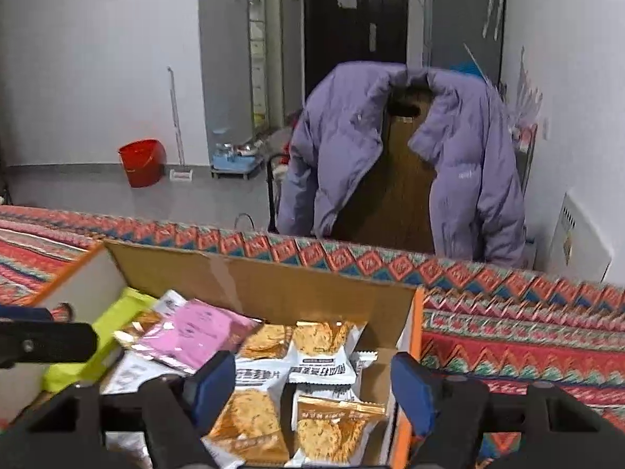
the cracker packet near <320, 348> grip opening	49 mm
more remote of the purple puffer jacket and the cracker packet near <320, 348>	The purple puffer jacket
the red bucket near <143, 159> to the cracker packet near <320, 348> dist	2739 mm
